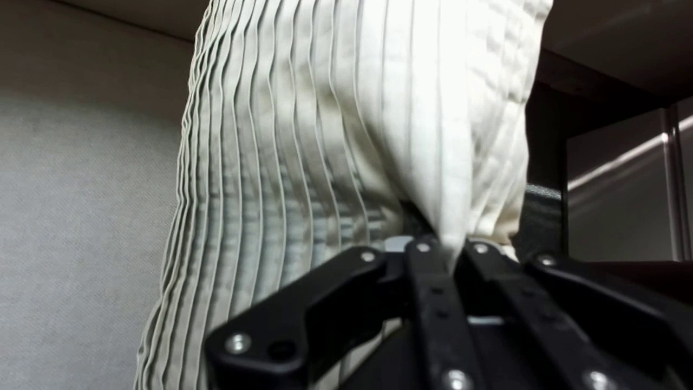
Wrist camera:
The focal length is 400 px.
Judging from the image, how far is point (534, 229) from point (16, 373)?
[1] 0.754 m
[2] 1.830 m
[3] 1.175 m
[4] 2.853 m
[3] 1.175 m
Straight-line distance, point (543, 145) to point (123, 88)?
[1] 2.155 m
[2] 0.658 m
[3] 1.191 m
[3] 1.191 m
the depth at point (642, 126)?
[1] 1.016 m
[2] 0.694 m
[1] 1.016 m
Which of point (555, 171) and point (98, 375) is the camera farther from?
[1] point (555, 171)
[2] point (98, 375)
[1] point (555, 171)
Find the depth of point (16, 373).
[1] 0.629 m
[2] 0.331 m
[2] 0.331 m
